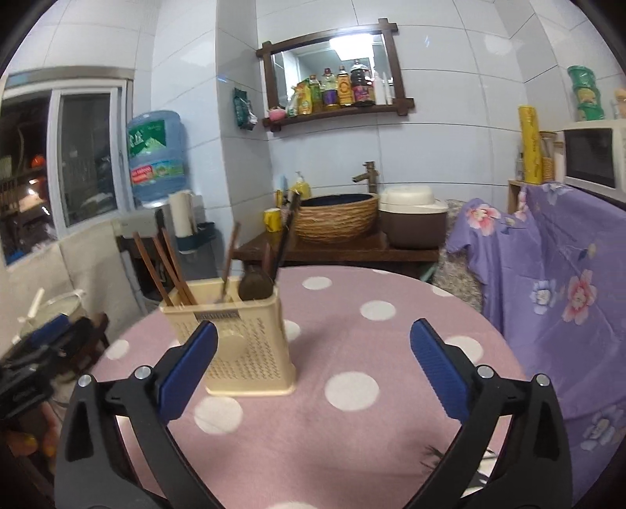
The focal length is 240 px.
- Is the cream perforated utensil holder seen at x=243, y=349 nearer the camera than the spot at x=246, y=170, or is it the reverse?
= cream perforated utensil holder seen at x=243, y=349
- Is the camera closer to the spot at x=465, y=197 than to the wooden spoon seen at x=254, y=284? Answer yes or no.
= no
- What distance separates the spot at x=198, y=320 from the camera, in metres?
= 0.236
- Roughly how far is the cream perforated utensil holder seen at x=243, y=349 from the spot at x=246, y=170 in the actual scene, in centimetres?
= 96.2
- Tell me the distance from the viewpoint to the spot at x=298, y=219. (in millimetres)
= 872
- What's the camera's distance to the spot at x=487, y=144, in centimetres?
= 86.4
